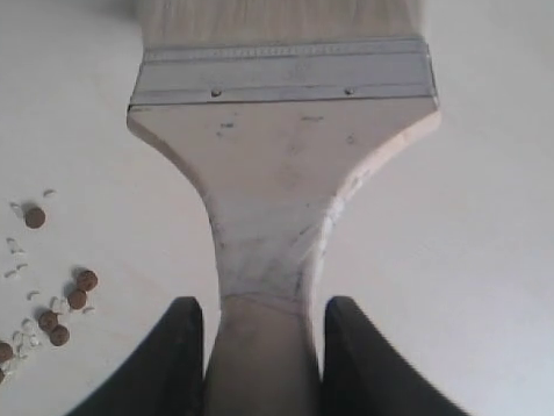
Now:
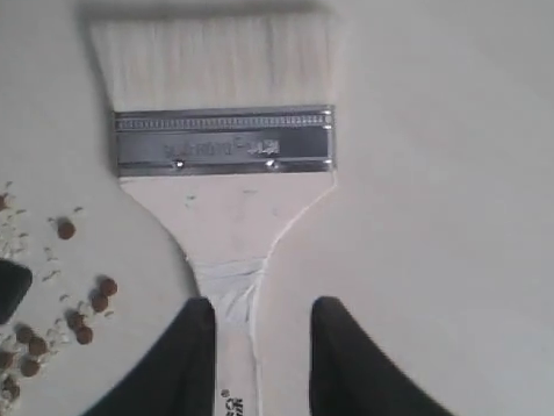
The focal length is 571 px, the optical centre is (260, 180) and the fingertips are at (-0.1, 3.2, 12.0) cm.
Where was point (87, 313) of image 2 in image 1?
[62, 310]
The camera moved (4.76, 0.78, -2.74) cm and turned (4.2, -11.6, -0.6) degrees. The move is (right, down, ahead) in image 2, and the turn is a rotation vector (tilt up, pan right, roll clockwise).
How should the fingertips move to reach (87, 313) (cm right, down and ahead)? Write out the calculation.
In image 1: (62, 310)
Lens distortion: small
Corrected for the turn = (62, 310) rotated by (-4.2, 11.6, 0.6) degrees = (181, 346)
Disparity in x = 181 - 87 = 94 px
Pixels from centre = 181 - 260 = -79 px
Depth = (focal length * move right - pixels from centre * move ahead) / disparity = (571 * 4.76 - (-79) * (-2.74)) / 94 = (2717.96 - 216.46) / 94 = 2501.5 / 94 = 26.6 cm
Right of the camera = (x - centre x) * depth / focal length = (87 - 260) * 26.6 / 571 = -8.1 cm
Down from the camera = (y - centre y) * depth / focal length = (313 - 180) * 26.6 / 571 = 6.2 cm
Offset = (right, down, depth) - fingertips = (-8.1, 6.2, 26.6) - (-0.1, 3.2, 12.0) = (-8.0, 3.0, 14.6) cm
Would the fingertips close on that exact spot? no
